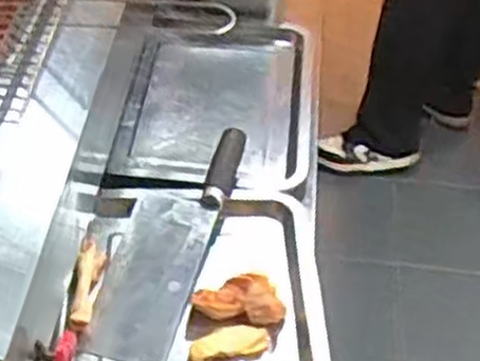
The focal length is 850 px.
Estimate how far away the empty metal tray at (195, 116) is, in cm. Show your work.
Opposite edges: (113, 138), (315, 137)
Actual span ≈ 25.8 cm
Span in pixels = √((315 - 113)² + (138 - 137)²) = 202 px
Distance from the camera = focal length · actual span / span in pixels = 850 · 25.8 / 202 = 108.6 cm
